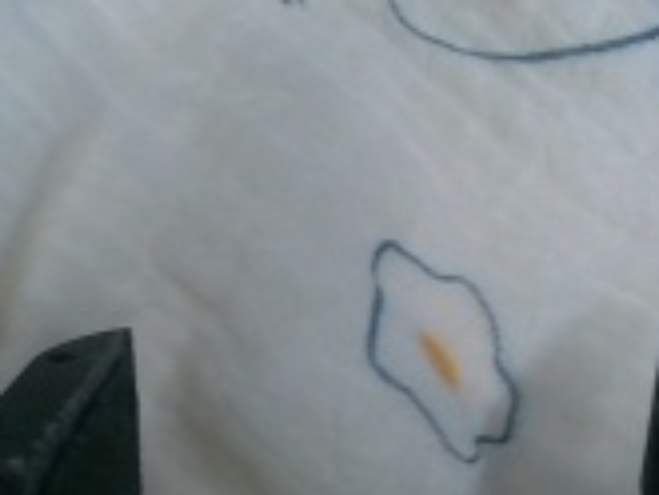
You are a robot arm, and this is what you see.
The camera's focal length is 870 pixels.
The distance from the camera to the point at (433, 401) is 125 mm.
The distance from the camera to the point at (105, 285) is 130 mm.
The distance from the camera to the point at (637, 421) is 126 mm.
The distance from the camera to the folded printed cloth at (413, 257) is 134 mm.
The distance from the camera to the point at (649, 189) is 141 mm.
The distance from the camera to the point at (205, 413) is 123 mm.
